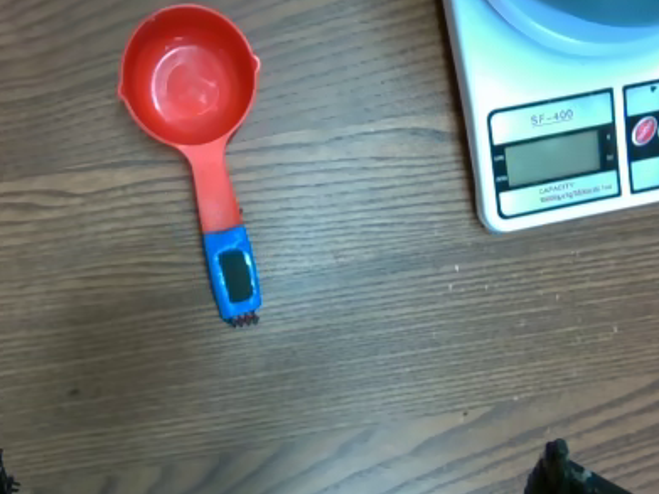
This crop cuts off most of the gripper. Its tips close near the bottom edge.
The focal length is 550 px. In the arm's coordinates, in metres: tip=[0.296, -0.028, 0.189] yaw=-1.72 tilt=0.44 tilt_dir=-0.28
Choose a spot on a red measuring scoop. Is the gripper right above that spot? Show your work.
Red measuring scoop: at (189, 71)
Going straight down, the gripper lands at: (248, 342)
Error right in the image ≈ -0.032 m
Error up in the image ≈ 0.139 m
Image right, in the arm's axes = (cos(yaw), sin(yaw)) = (cos(-1.72), sin(-1.72)) = (-0.149, -0.989)
Image up, in the arm's axes = (-sin(yaw), cos(yaw)) = (0.989, -0.149)
Move = error right · image right + error up · image up = -0.032 · (-0.149, -0.989) + 0.139 · (0.989, -0.149) = (0.142, 0.011) m
New position = tip + move = (0.296, -0.028) + (0.142, 0.011) = (0.438, -0.017) m
Length of the move = √(0.142² + 0.011²) = 0.142 m
Lined up (within 0.02 m)? 0.142 ≥ 0.02, so no
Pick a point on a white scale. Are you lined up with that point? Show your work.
White scale: at (612, 127)
Going straight down, the gripper lands at: (248, 342)
Error right in the image ≈ 0.187 m
Error up in the image ≈ 0.115 m
Image right, in the arm's axes = (cos(yaw), sin(yaw)) = (cos(-1.72), sin(-1.72)) = (-0.149, -0.989)
Image up, in the arm's axes = (-sin(yaw), cos(yaw)) = (0.989, -0.149)
Move = error right · image right + error up · image up = 0.187 · (-0.149, -0.989) + 0.115 · (0.989, -0.149) = (0.086, -0.202) m
New position = tip + move = (0.296, -0.028) + (0.086, -0.202) = (0.382, -0.230) m
Length of the move = √(0.086² + (-0.202)²) = 0.220 m
Lined up (within 0.02 m)? 0.220 ≥ 0.02, so no
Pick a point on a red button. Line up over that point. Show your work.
Red button: at (646, 127)
Going straight down, the gripper lands at: (248, 342)
Error right in the image ≈ 0.206 m
Error up in the image ≈ 0.116 m
Image right, in the arm's axes = (cos(yaw), sin(yaw)) = (cos(-1.72), sin(-1.72)) = (-0.149, -0.989)
Image up, in the arm's axes = (-sin(yaw), cos(yaw)) = (0.989, -0.149)
Move = error right · image right + error up · image up = 0.206 · (-0.149, -0.989) + 0.116 · (0.989, -0.149) = (0.084, -0.221) m
New position = tip + move = (0.296, -0.028) + (0.084, -0.221) = (0.380, -0.249) m
Length of the move = √(0.084² + (-0.221)²) = 0.236 m
Lined up before moving (within 0.02 m)? 0.236 ≥ 0.02, so no
